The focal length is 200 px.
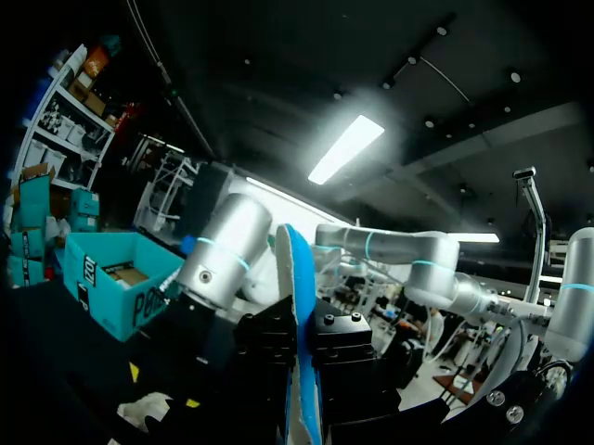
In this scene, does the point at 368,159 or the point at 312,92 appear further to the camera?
the point at 368,159

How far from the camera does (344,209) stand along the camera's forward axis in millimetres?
5127

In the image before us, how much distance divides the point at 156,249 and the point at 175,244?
0.836 meters

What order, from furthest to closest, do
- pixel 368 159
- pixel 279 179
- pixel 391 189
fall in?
pixel 279 179
pixel 391 189
pixel 368 159

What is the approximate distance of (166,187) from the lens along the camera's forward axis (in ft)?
10.560

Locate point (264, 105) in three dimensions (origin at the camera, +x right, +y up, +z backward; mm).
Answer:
(-607, 1976, -2655)

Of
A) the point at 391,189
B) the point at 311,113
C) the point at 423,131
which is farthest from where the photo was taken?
the point at 391,189

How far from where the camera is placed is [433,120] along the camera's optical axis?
1645 millimetres

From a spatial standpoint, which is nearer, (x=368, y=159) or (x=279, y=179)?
(x=368, y=159)

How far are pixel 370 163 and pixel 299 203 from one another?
7.776 feet

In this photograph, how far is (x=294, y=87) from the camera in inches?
83.34

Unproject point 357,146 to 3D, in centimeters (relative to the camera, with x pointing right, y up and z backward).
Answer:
(57.8, 86.0, -188.9)

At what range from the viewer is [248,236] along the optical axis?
0.284 meters

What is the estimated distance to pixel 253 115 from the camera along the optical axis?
3.016 metres

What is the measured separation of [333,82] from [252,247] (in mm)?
2371

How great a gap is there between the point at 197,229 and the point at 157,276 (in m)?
1.350

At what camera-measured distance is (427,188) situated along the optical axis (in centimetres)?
279.8

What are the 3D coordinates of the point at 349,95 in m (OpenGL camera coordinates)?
(0.560, 1.610, -1.920)

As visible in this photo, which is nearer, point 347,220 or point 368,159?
point 368,159

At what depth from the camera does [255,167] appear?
484.1 centimetres

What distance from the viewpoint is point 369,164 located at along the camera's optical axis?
122.90 inches

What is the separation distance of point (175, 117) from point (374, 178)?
420.3cm

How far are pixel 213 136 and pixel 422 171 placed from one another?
168.19 inches
